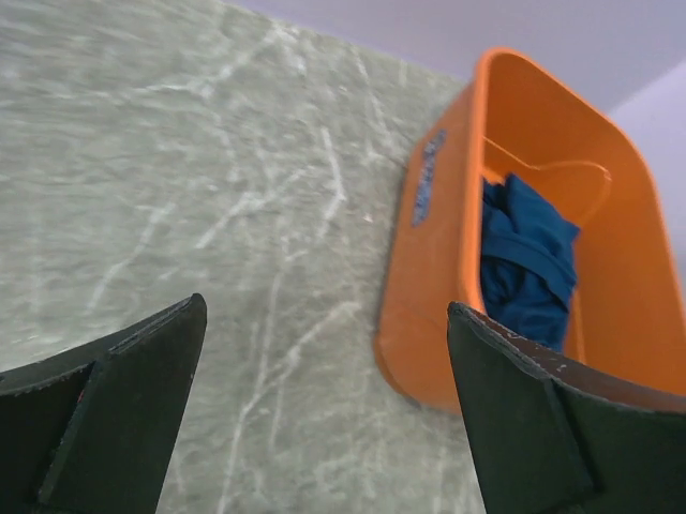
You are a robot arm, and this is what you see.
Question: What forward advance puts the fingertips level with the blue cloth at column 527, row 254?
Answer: I'd say 19.7 cm.

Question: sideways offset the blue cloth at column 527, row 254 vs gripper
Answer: Best guess: 19.4 cm right.

